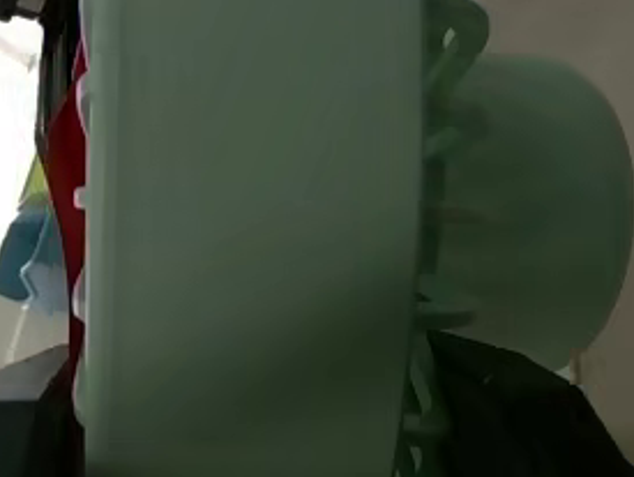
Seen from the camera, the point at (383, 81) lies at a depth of 0.070m.
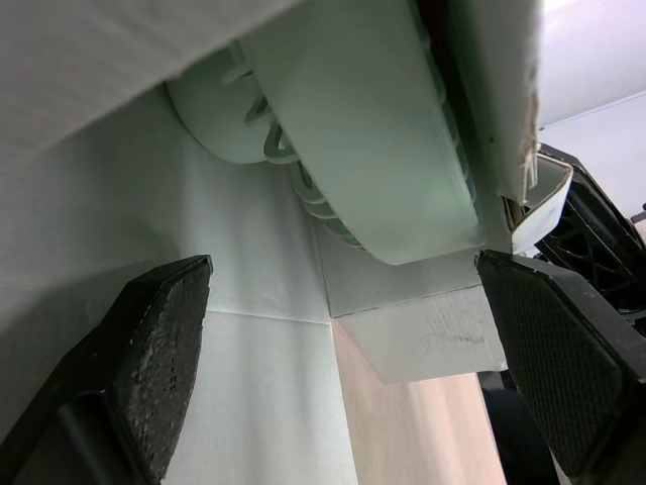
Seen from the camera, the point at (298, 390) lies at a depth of 0.130m.
